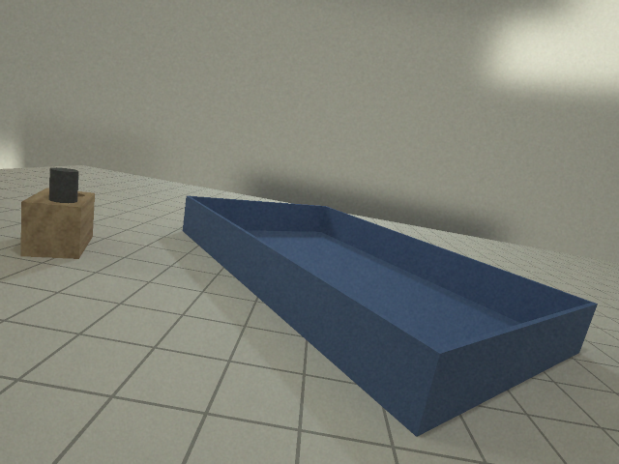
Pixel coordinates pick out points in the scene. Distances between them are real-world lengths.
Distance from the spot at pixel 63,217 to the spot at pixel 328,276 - 228 millimeters
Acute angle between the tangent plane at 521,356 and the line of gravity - 0 degrees
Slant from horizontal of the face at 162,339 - 0 degrees
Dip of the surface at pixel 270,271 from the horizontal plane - 90 degrees
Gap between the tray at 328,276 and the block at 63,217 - 95 millimeters
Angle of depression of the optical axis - 12 degrees
